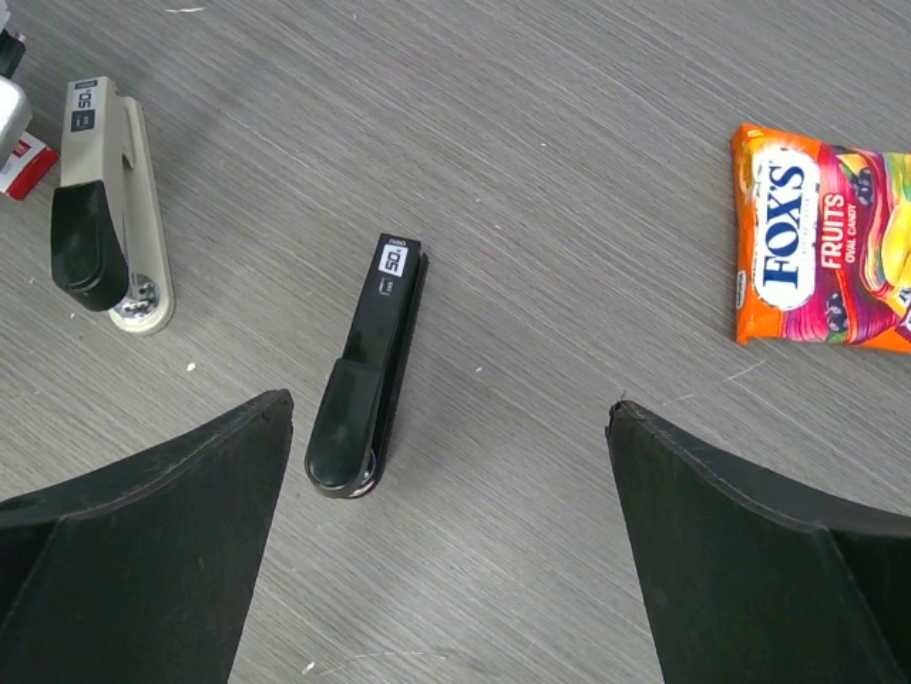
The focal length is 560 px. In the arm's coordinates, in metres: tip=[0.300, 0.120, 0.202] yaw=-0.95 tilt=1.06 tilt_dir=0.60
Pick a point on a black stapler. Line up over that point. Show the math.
Black stapler: pixel (349, 438)
Spot straight below the gripper: (443, 431)
Gap right in the image ≈ -0.046 m
Gap up in the image ≈ -0.006 m
Image right, in the arm's axes = (cos(yaw), sin(yaw)) = (cos(-0.95), sin(-0.95)) = (0.582, -0.813)
Image up, in the arm's axes = (-sin(yaw), cos(yaw)) = (0.813, 0.582)
Move = gap right × image right + gap up × image up = -0.046 × (0.582, -0.813) + (-0.006) × (0.813, 0.582) = (-0.032, 0.034) m
Goal = tip + move = (0.300, 0.120) + (-0.032, 0.034) = (0.268, 0.154) m
Length of the move = √((-0.032)² + 0.034²) = 0.047 m
Lined up before the move (within 0.02 m)? 0.047 ≥ 0.02, so no
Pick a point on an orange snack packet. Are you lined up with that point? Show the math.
Orange snack packet: pixel (823, 210)
Spot straight below the gripper: (443, 431)
Gap right in the image ≈ 0.223 m
Gap up in the image ≈ 0.128 m
Image right, in the arm's axes = (cos(yaw), sin(yaw)) = (cos(-0.95), sin(-0.95)) = (0.582, -0.813)
Image up, in the arm's axes = (-sin(yaw), cos(yaw)) = (0.813, 0.582)
Move = gap right × image right + gap up × image up = 0.223 × (0.582, -0.813) + 0.128 × (0.813, 0.582) = (0.234, -0.107) m
Goal = tip + move = (0.300, 0.120) + (0.234, -0.107) = (0.534, 0.013) m
Length of the move = √(0.234² + (-0.107)²) = 0.257 m
Lined up (within 0.02 m)? 0.257 ≥ 0.02, so no
